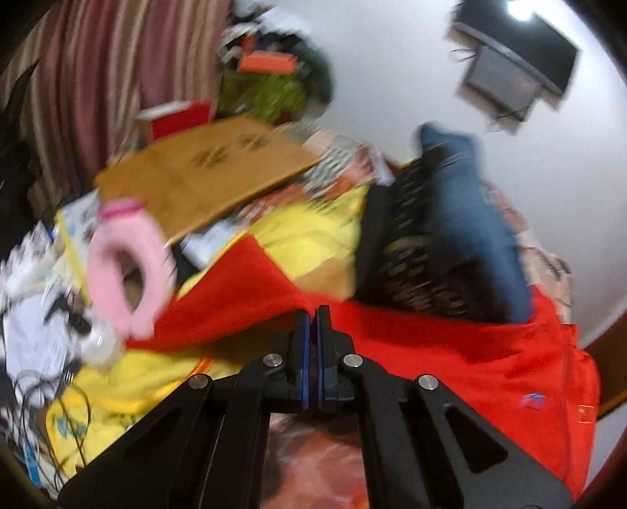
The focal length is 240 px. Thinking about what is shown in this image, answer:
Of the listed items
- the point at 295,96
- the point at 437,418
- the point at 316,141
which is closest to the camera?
the point at 437,418

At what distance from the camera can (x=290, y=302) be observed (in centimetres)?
11.8

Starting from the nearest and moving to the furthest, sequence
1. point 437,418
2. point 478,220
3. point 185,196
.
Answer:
point 437,418, point 478,220, point 185,196

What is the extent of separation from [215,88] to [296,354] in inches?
61.44

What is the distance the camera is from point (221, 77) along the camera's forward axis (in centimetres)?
107.9

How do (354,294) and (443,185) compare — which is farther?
(354,294)

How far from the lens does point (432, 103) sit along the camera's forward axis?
1.059 meters

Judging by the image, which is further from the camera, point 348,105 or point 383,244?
point 348,105

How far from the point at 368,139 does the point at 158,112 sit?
3.966ft

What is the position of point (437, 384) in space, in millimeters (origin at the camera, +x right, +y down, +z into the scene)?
(40, 42, 62)

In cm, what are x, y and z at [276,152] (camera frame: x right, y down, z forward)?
(-9.8, -27.1, 60.0)

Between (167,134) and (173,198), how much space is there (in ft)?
1.495

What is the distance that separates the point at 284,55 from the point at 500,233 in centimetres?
129.5

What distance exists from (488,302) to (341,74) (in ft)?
5.078

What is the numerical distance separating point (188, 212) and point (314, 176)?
42.3 cm

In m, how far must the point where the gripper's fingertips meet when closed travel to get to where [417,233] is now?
0.168

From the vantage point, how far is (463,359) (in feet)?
0.782

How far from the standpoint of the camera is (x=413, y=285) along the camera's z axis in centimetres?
25.1

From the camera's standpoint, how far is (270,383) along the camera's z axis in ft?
0.234

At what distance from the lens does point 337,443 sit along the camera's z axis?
201 millimetres

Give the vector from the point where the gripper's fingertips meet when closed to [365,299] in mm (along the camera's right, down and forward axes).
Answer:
(69, 25, 179)

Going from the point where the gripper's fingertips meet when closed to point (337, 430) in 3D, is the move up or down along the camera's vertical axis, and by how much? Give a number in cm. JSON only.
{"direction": "down", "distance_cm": 15.6}

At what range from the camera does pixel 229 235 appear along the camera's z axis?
45.3 centimetres

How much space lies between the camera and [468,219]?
18.3 cm

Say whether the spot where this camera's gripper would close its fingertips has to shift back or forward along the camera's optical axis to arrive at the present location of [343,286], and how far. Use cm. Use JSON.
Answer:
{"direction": "forward", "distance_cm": 16.7}

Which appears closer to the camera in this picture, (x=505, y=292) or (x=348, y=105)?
(x=505, y=292)

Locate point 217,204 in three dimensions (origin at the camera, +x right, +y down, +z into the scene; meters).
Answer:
(-0.190, -0.098, 0.444)
